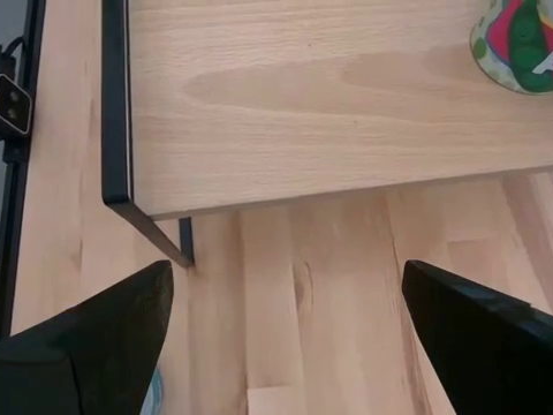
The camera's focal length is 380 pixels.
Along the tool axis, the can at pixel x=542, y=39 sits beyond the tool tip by 9.8 cm.
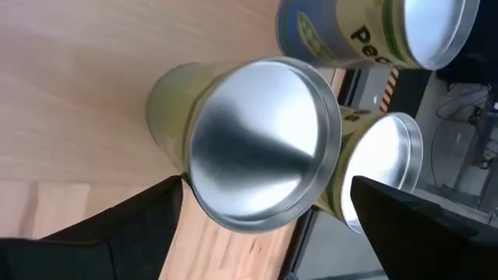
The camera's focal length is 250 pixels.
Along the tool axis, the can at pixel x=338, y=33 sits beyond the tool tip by 6.5 cm.
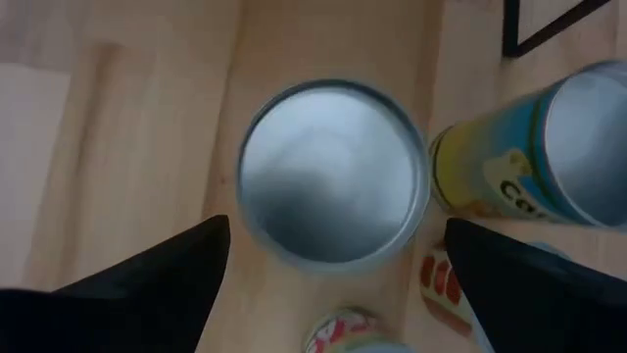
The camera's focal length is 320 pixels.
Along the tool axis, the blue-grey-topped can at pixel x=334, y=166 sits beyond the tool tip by 1.9 cm.
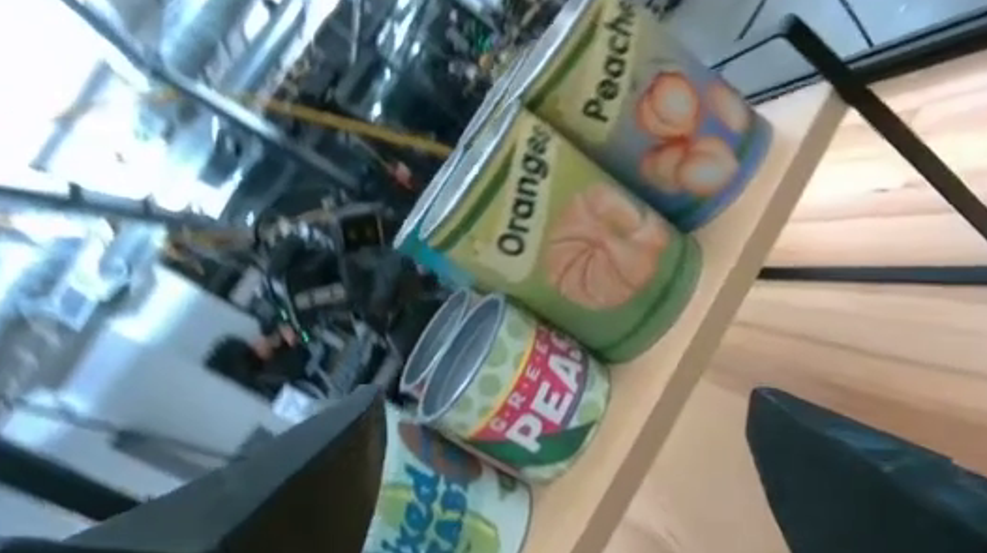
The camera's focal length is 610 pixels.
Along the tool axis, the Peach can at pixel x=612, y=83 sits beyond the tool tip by 15.9 cm.
